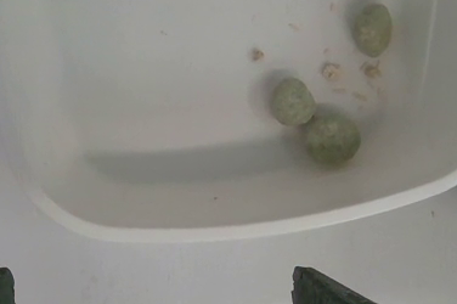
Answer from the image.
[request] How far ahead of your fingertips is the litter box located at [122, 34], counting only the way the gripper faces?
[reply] 0.21 m.
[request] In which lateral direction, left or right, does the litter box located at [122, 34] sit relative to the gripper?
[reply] Left.
